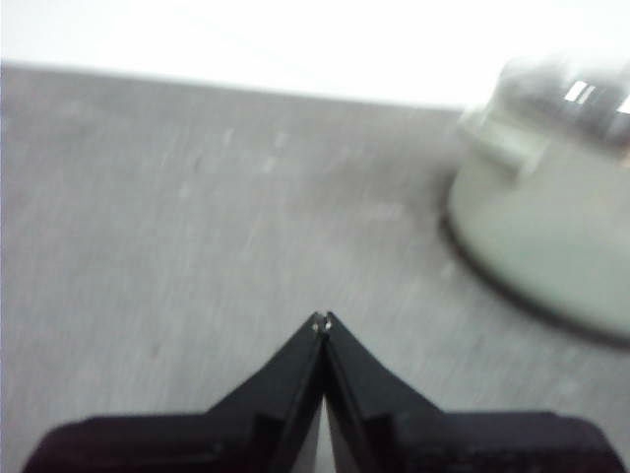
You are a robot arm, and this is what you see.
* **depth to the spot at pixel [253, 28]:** 26.2 inches
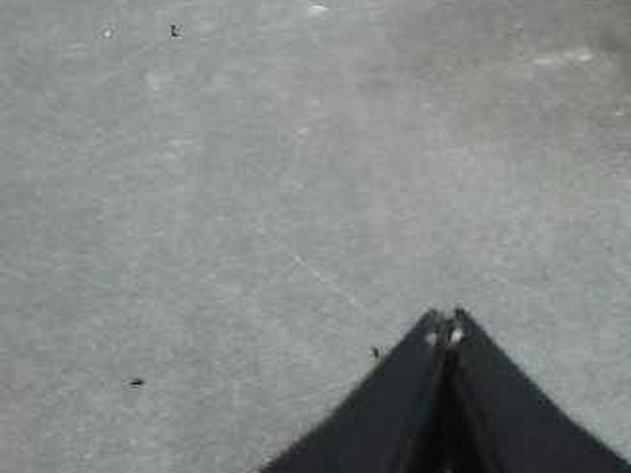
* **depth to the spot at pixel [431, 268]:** 12.0 inches
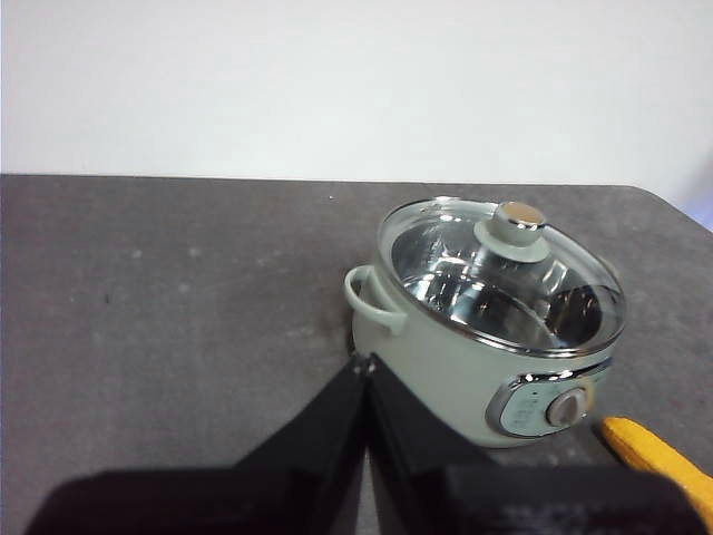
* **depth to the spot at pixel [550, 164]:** 40.8 inches
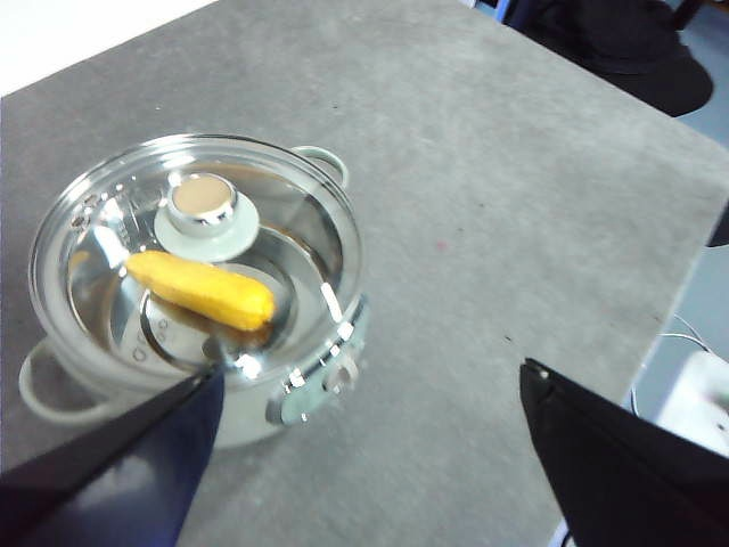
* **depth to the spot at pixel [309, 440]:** 18.1 inches
